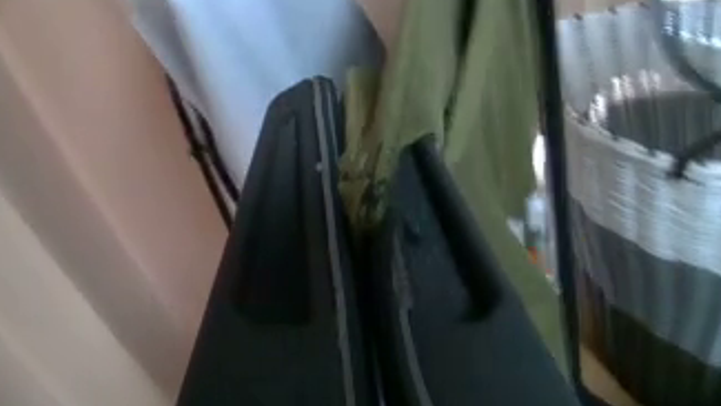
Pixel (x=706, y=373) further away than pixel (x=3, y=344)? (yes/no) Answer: Yes
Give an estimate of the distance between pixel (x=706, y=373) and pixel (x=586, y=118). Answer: They're about 34.2 cm apart.
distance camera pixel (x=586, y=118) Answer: Roughly 81.0 cm.
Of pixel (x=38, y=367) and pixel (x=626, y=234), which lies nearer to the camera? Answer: That's pixel (x=38, y=367).
